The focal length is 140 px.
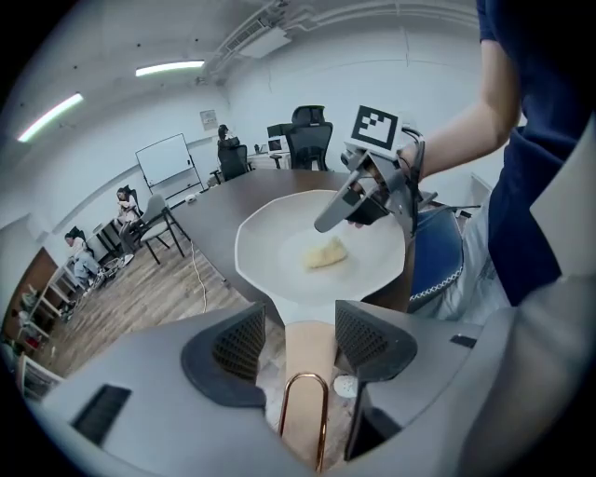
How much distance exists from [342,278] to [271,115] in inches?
155.09

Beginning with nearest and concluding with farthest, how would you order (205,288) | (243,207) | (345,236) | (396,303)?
(396,303) < (345,236) < (243,207) < (205,288)

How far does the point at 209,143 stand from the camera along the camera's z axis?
322.7cm

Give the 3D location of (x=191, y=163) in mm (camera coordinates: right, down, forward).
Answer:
(-2849, -1896, 2927)

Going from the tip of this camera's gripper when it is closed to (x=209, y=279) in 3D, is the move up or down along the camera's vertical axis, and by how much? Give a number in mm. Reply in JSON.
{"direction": "down", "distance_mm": 404}

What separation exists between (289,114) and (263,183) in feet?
9.586

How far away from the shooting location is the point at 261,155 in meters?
2.237

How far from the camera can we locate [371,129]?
0.132 m

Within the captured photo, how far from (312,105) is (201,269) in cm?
201.6

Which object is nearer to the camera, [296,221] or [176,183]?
[296,221]

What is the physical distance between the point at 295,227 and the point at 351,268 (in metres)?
0.177

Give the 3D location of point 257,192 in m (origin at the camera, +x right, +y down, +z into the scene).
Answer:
(-0.222, -0.227, 0.706)

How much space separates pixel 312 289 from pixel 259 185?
0.718 m

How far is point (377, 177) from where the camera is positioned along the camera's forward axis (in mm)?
161

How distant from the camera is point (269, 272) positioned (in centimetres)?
25.8

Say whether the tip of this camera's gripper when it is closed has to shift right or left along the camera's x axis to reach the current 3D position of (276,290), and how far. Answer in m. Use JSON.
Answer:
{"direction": "left", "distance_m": 0.043}

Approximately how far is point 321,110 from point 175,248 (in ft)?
8.503

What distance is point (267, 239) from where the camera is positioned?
32.5 cm

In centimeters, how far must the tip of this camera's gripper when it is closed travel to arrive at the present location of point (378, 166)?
16.4

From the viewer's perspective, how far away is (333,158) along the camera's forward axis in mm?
2643

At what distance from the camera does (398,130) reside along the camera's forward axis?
0.408 ft

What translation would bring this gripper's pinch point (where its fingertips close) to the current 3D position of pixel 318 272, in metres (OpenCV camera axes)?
(0.029, 0.022, 0.170)

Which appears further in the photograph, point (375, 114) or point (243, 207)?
point (243, 207)

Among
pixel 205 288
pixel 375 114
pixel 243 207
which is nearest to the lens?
pixel 375 114

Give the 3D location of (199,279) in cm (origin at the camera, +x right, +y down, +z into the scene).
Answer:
(-105.4, 46.0, 127.0)

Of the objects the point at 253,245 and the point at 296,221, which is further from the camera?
the point at 296,221

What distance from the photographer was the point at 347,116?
6.621ft
